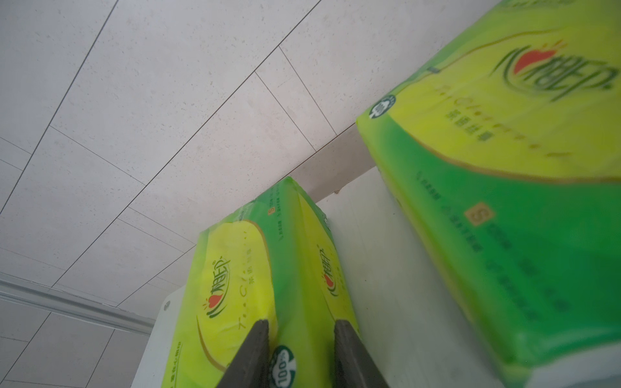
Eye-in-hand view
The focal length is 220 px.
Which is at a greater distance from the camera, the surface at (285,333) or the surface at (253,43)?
The surface at (253,43)
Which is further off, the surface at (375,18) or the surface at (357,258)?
The surface at (375,18)
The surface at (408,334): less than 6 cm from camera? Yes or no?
No
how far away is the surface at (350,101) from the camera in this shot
28.9 cm
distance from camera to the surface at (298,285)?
9.8 cm
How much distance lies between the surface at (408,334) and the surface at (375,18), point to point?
28.6 cm
